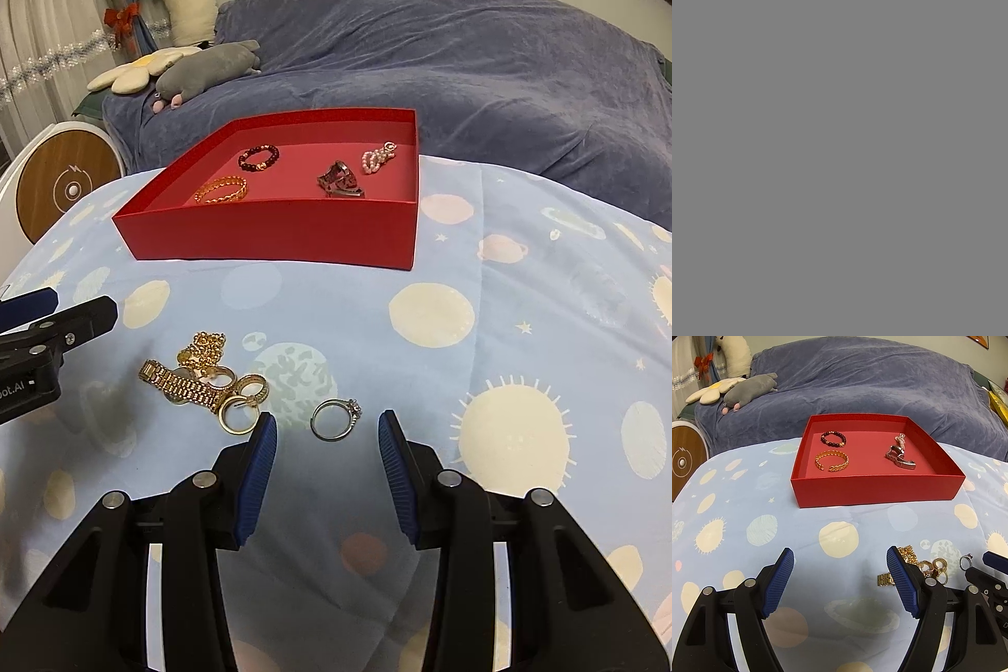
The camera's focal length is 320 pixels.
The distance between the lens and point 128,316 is 203 mm.
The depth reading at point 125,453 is 140 mm.
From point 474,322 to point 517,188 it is 184 mm.
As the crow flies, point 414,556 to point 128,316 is 237 mm.
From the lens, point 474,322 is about 170 mm away.
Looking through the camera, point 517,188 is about 249 mm away.
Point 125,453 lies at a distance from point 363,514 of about 130 mm.
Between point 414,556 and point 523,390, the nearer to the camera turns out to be point 414,556.
